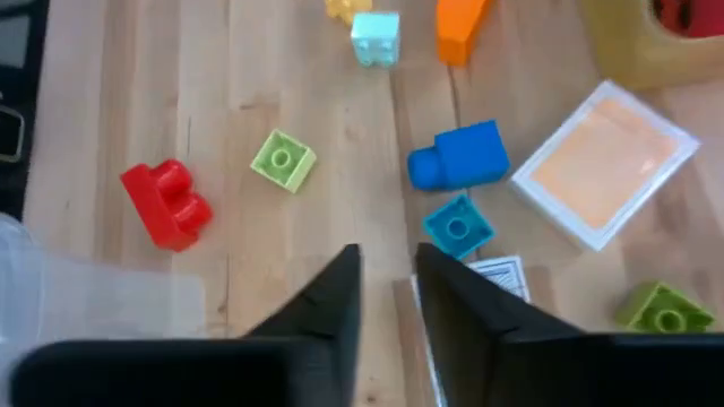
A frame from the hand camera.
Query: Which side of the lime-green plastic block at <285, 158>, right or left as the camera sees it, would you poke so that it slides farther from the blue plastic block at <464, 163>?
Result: right
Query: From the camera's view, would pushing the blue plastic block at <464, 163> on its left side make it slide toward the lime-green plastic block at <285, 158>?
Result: no
